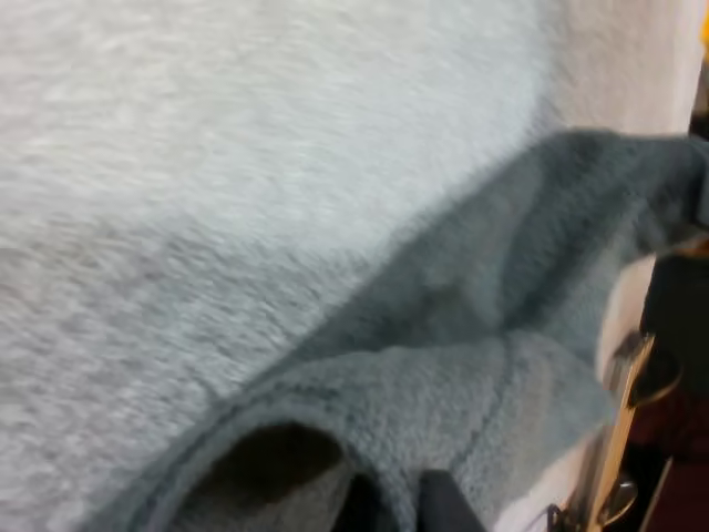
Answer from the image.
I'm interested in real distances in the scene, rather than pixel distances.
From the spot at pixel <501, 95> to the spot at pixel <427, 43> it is 0.038 m.
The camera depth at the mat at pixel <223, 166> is 0.134 m.
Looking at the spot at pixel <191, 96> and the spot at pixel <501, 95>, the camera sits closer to the spot at pixel <191, 96>.
